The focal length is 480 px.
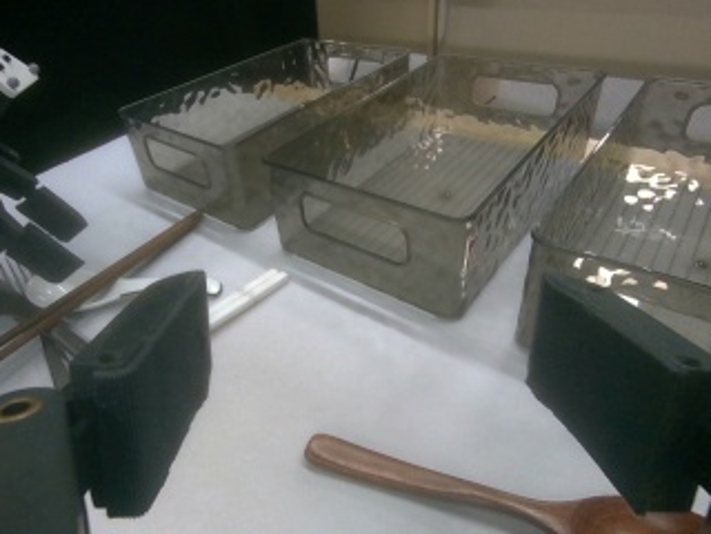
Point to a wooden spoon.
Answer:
(434, 477)

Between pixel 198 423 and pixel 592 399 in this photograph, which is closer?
pixel 592 399

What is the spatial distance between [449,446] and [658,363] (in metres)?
0.186

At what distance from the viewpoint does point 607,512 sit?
0.197m

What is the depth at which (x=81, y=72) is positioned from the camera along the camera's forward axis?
566 millimetres

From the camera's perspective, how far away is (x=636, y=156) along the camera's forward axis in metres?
0.423

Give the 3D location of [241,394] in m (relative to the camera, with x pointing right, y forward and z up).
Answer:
(-0.065, 0.270, -0.072)

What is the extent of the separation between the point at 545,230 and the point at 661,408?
0.646 feet

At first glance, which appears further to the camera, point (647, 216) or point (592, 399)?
point (647, 216)

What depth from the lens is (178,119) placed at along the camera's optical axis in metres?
0.465

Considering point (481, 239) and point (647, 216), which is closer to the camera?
point (481, 239)

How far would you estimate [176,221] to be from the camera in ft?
1.366

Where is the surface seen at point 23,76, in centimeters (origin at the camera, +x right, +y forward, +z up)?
(-18.4, 25.5, 10.5)

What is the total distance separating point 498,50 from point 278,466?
83.1cm

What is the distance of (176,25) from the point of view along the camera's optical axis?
25.80 inches

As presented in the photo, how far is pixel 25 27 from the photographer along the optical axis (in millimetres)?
508

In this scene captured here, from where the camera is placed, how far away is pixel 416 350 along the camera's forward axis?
11.38 inches

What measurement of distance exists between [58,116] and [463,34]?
67.6 centimetres
